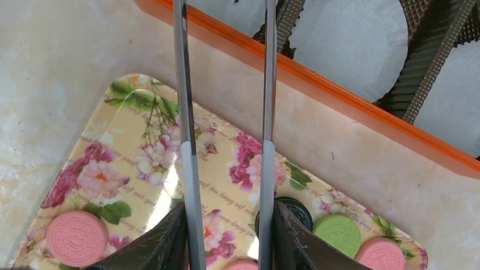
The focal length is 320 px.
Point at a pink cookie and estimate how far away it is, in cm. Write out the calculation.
Pixel: (76, 231)
Edges: (46, 238), (107, 238)
Span in the image = 107 - 46 = 61 px
True span: about 4.6 cm
Distance from the camera = focal length * true span / span in the image = 320 * 4.6 / 61 = 24.1 cm
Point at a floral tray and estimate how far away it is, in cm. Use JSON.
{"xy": [119, 176], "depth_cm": 24.6}
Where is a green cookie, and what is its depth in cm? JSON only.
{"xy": [336, 229], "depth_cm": 26.5}
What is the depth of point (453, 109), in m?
0.263
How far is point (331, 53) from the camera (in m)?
0.246
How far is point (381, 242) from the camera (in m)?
0.273
